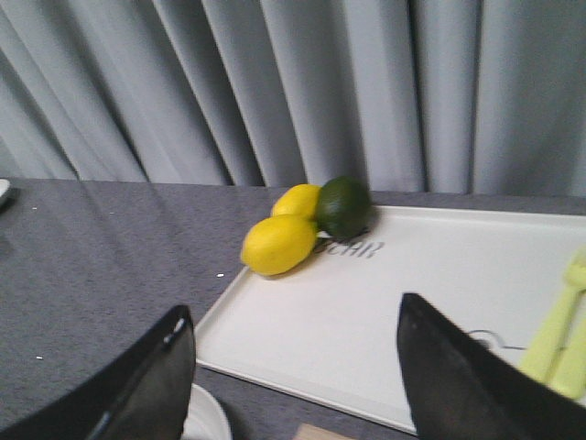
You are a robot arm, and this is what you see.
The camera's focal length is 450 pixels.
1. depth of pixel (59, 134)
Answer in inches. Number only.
34.3
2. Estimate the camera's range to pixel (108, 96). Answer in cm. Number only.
78.7
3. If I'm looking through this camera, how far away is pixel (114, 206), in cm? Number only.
79.4
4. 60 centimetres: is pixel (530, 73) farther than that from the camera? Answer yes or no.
No
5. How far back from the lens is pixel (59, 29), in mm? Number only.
722
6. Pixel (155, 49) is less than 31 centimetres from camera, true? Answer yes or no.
No
